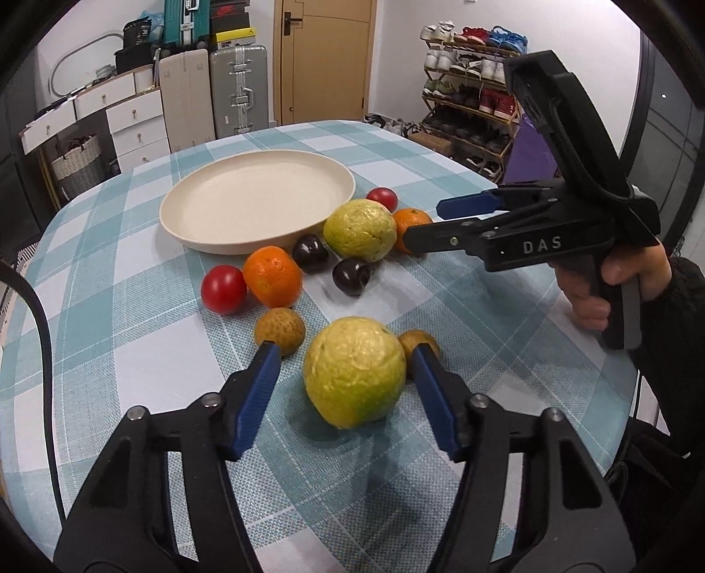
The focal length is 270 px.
Question: Work out how far the point at <213, 82> is from the camera's viewpoint. Give it in centimetres. A rough figure will do.
Answer: 111 cm

Question: Work out how far the point at <273, 350> is from the camera's viewpoint. Give it in centimetres. A rough figure will do.
Answer: 11 cm

Question: Work out how far the point at <302, 45> is from the camera's viewpoint. Give it in centimetres. A rough figure will do.
Answer: 155 cm

Question: Work out how far the point at <332, 236> is from the camera's viewpoint. Give it in centimetres. A rough figure will do.
Answer: 19 cm

Question: Work out how far the point at <512, 125> is from the camera's viewpoint. Give it in centimetres. A rough figure will do.
Answer: 116 cm

Question: Work out how far the point at <429, 144> is from the camera's viewpoint. Give it in centimetres. A rough figure will do.
Answer: 142 cm

Question: How far is the point at <194, 221> from where the picture was taken (centimetres)? A rough figure will do.
Answer: 23 cm

